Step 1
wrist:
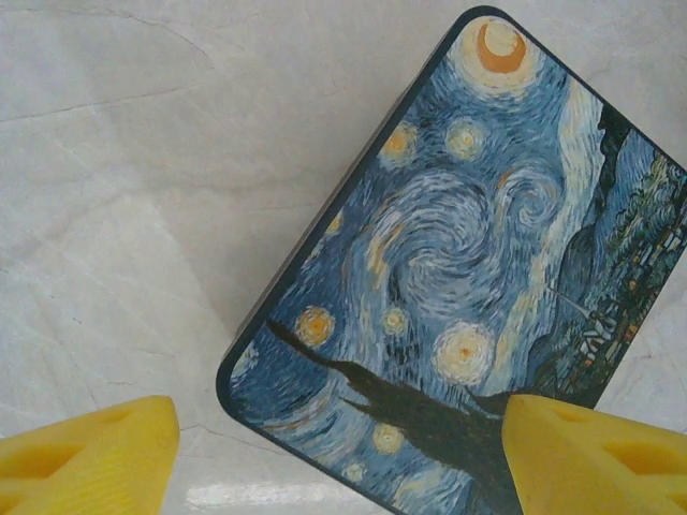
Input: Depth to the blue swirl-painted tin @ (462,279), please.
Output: 15.0 cm or so.
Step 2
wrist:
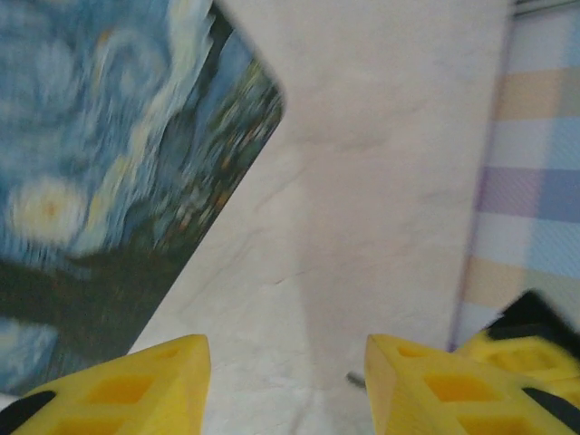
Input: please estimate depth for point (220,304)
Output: 27.4 cm.
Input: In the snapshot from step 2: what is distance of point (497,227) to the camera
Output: Looks like 66.0 cm.
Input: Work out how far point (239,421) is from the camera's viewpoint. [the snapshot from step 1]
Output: Close to 13.7 cm.
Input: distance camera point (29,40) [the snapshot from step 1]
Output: The depth is 19.3 cm.
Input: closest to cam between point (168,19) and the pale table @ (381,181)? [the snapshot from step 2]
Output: That would be point (168,19).
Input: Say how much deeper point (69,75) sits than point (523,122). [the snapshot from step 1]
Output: Depth difference is 4.1 cm.
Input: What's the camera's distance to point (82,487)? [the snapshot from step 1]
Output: Estimated at 6.1 cm.
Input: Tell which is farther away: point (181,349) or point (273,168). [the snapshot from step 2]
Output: The farther one is point (273,168).
